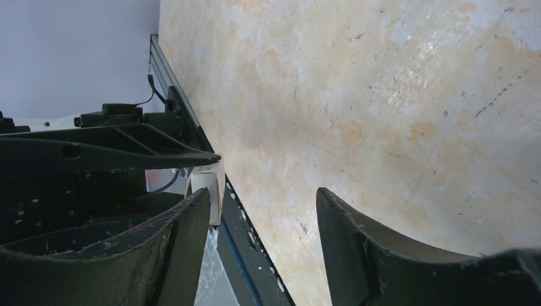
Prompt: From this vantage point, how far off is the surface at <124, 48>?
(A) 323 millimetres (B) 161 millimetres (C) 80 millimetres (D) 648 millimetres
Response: D

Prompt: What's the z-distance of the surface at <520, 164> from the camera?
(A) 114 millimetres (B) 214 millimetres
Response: A

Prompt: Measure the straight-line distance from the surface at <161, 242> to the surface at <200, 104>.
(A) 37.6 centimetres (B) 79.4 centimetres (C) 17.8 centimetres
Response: A

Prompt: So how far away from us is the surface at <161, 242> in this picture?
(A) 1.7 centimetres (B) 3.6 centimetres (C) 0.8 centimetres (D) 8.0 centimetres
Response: D

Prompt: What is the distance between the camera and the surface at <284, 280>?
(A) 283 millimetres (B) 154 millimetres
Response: A

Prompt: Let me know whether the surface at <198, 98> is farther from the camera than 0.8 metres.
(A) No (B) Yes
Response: A

